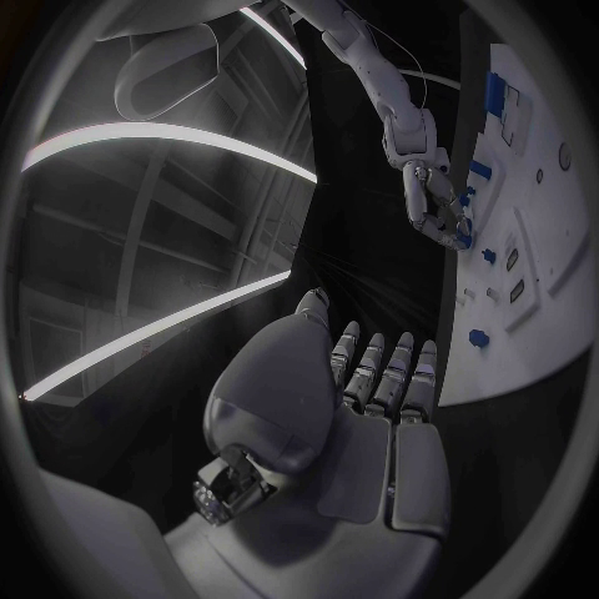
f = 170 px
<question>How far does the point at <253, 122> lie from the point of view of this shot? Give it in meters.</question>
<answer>About 2.0 metres</answer>
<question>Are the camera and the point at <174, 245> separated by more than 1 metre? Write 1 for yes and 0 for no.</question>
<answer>1</answer>
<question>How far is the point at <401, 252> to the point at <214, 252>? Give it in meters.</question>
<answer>About 2.3 metres</answer>
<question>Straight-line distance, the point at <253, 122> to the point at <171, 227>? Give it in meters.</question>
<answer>About 1.7 metres</answer>
